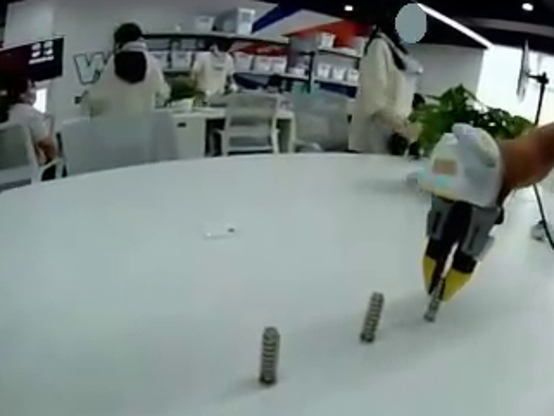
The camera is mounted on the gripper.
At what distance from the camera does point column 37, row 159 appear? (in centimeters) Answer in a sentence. Looking through the camera, point column 37, row 159 is about 194.7 cm away.
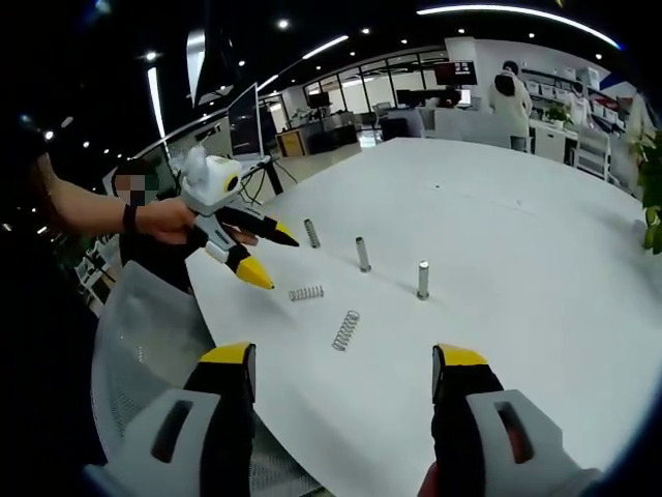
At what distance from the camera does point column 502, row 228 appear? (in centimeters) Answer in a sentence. Looking through the camera, point column 502, row 228 is about 33.1 cm away.
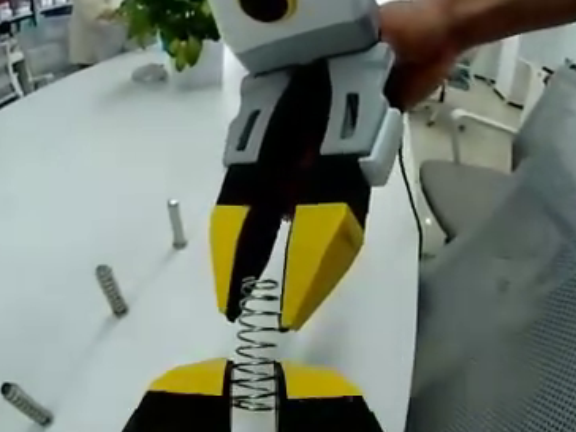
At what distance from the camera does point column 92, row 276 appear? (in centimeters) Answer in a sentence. Looking through the camera, point column 92, row 276 is about 29.9 cm away.
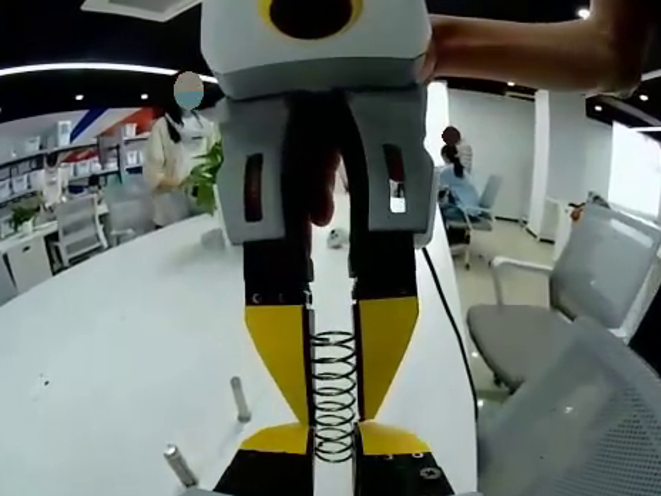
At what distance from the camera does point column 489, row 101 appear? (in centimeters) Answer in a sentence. Looking through the camera, point column 489, row 101 is about 438.7 cm away.
